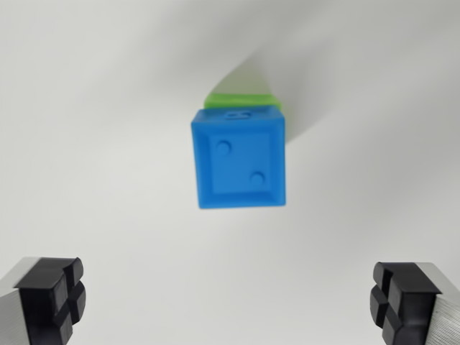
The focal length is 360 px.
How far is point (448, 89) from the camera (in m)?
0.300
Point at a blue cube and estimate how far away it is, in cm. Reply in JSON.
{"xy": [238, 141], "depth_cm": 21.1}
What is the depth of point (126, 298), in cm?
37.1
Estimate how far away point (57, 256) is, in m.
0.357
